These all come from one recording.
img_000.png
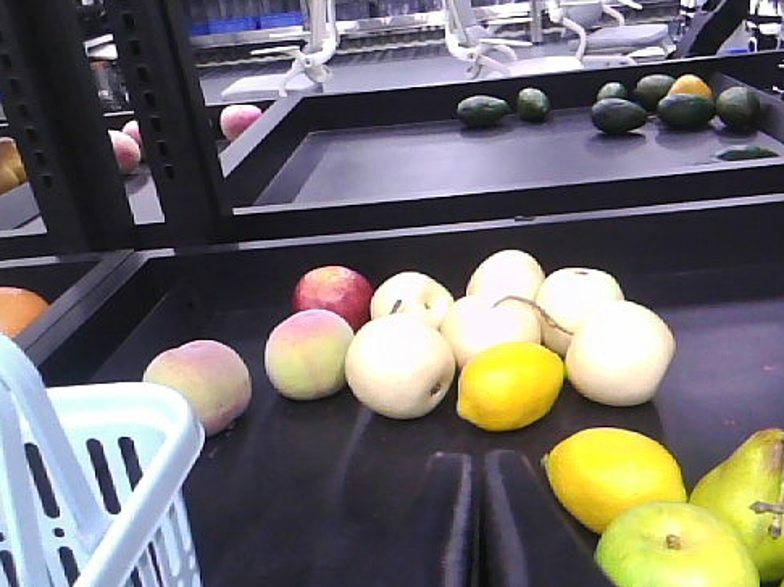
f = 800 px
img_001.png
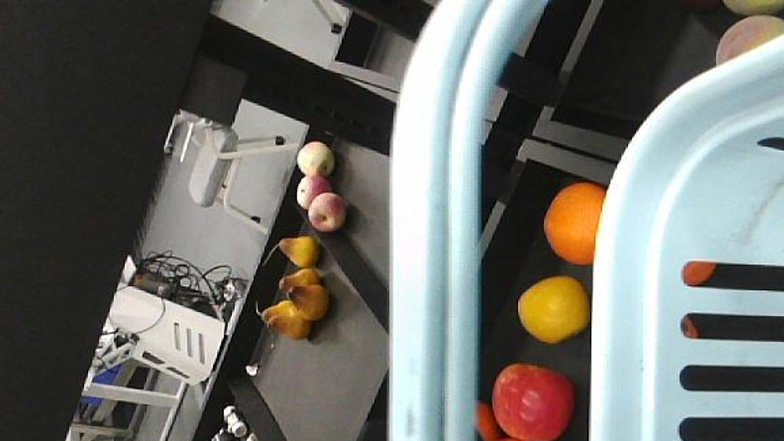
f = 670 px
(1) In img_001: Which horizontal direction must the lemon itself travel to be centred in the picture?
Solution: left
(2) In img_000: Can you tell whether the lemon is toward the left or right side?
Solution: right
